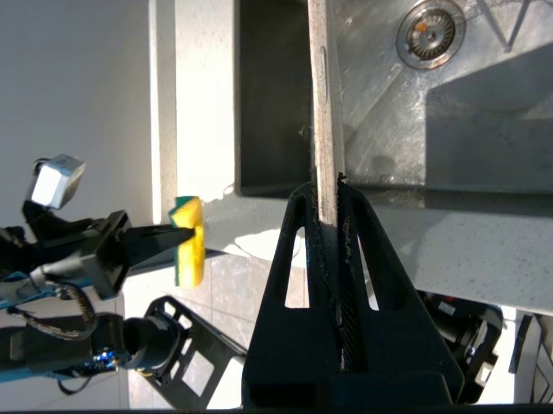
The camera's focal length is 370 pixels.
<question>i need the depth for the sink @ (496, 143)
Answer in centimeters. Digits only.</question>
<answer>56</answer>
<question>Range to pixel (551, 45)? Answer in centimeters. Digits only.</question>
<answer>51</answer>
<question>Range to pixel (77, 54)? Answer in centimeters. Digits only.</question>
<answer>62</answer>
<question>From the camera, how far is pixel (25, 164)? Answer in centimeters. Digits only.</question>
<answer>58</answer>
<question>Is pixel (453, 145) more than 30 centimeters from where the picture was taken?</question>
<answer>Yes</answer>
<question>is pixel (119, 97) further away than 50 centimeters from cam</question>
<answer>Yes</answer>
